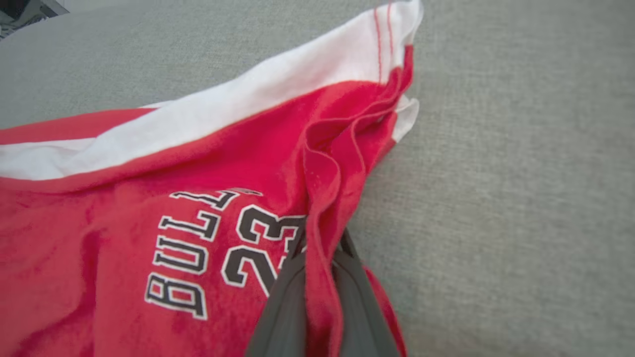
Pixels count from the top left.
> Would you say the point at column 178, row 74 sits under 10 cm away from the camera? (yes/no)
no
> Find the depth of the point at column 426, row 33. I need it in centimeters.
17.0
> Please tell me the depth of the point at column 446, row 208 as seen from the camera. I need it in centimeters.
11.8
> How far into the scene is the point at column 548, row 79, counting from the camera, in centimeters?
14.1
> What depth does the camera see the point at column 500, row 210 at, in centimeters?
11.5
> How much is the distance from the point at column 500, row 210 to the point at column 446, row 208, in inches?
1.0
